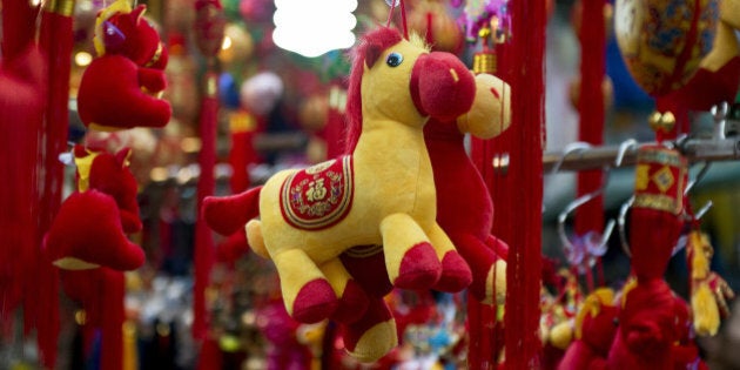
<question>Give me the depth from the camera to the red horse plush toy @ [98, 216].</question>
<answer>approx. 4.7 ft</answer>
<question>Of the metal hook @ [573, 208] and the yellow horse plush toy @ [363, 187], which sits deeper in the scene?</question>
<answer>the metal hook</answer>
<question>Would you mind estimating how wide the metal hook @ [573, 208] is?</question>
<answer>approx. 0.2 ft</answer>
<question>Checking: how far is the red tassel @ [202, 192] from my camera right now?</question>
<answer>approx. 5.8 ft</answer>
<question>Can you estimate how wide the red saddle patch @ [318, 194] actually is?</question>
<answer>approx. 0.2 ft</answer>
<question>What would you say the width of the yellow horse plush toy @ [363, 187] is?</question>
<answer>approx. 0.7 ft</answer>
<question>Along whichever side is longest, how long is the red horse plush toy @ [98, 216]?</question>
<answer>approx. 0.3 ft</answer>
